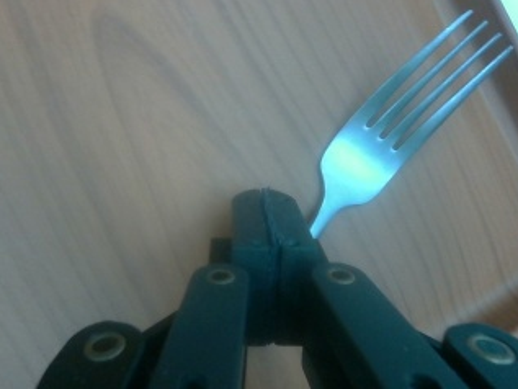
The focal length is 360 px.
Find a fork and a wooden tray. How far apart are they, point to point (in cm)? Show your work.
Fork: at (375, 146), depth ≈ 12.1 cm
Wooden tray: at (90, 115), depth ≈ 11.0 cm
Difference across the image ≈ 9.3 cm
Depth difference = 12.1 − 11.0 = 1.1 cm
Straight-line distance = √(difference across the image² + depth difference²) = √(9.3² + 1.1²) = 9.4 cm
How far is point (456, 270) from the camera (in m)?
0.122
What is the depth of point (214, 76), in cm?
11.5
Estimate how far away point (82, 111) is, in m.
0.110
